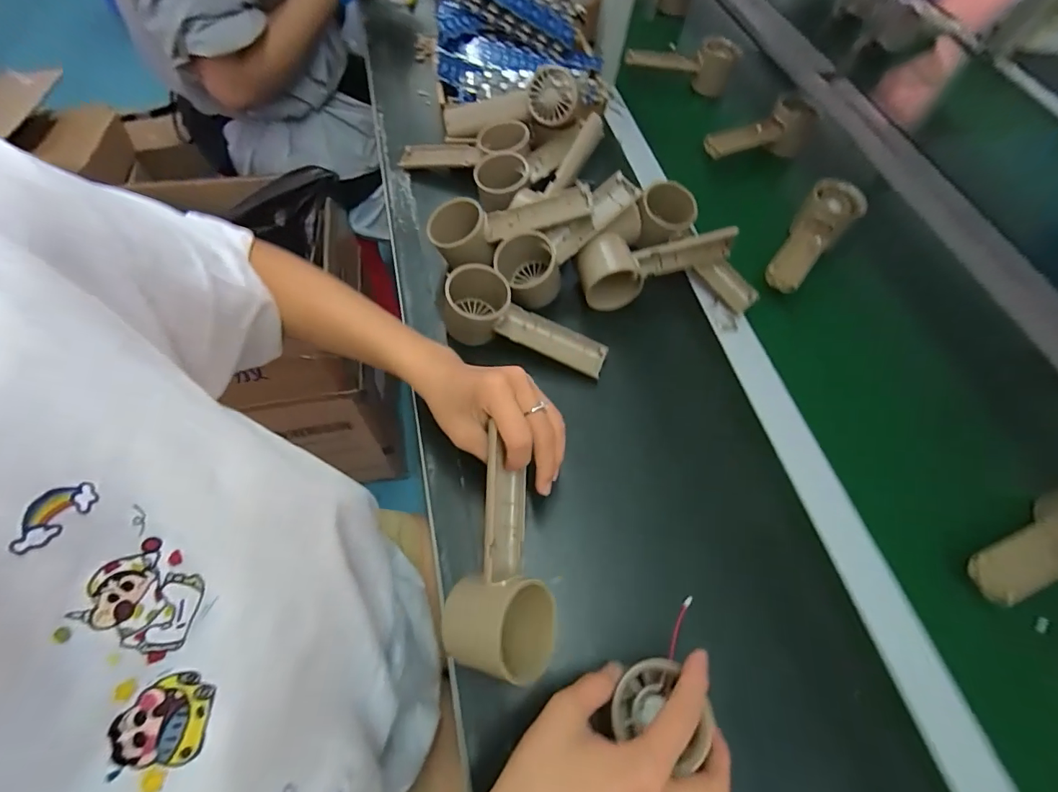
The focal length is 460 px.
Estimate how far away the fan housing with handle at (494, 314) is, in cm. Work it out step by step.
Edge pixels: (441, 305), (607, 349)
Physical size ≈ 15.9 cm
Size in the image = √((607 − 441)² + (349 − 305)²) = 172 px
Distance from the camera = focal length × physical size ÷ size in the image = 460 × 15.9 ÷ 172 = 42.5 cm
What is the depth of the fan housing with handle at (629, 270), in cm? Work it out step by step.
Edge pixels: (577, 267), (726, 258)
Physical size ≈ 15.3 cm
Size in the image = √((726 − 577)² + (267 − 258)²) = 149 px
Distance from the camera = focal length × physical size ÷ size in the image = 460 × 15.3 ÷ 149 = 47.2 cm
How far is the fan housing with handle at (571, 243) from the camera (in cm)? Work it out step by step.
Edge pixels: (501, 274), (640, 190)
Physical size ≈ 16.0 cm
Size in the image = √((640 − 501)² + (274 − 190)²) = 162 px
Distance from the camera = focal length × physical size ÷ size in the image = 460 × 16.0 ÷ 162 = 45.4 cm
